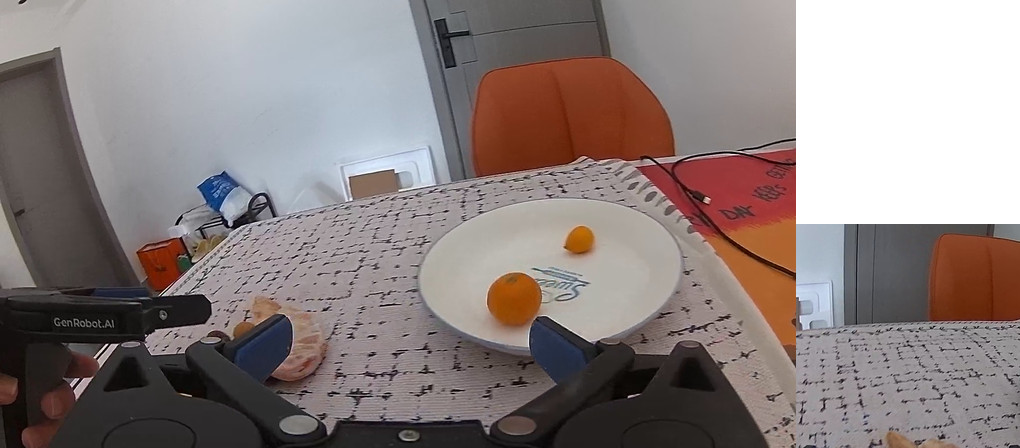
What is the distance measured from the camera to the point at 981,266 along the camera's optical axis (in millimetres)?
854

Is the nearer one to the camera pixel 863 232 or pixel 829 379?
pixel 829 379

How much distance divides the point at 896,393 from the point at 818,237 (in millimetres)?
1436

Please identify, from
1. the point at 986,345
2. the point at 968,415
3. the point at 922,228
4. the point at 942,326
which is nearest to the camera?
the point at 968,415

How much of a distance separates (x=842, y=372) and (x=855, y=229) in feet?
4.473

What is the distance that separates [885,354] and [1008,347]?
0.201 metres

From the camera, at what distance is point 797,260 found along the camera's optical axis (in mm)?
1567

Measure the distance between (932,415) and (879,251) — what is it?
4.834ft

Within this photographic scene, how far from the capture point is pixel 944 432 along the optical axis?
0.958ft

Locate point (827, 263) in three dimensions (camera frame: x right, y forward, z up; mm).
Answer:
(-442, 1620, 407)

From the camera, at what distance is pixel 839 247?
1.605 m

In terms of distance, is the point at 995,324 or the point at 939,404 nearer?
the point at 939,404

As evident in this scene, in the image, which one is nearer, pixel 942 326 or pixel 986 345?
pixel 986 345

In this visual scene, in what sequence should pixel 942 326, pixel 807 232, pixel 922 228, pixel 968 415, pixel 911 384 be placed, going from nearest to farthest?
pixel 968 415 < pixel 911 384 < pixel 942 326 < pixel 807 232 < pixel 922 228

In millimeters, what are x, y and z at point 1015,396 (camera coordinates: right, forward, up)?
(133, 357, -72)

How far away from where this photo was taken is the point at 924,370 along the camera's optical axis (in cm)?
39.7

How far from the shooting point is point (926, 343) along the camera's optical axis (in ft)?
1.558

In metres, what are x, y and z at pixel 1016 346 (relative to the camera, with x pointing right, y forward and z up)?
(0.180, 0.487, -0.014)

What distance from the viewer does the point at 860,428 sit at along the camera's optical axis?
283 mm

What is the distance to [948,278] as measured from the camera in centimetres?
76.4

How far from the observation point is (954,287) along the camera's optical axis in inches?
30.60

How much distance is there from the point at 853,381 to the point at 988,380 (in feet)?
0.568

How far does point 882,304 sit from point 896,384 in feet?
4.745
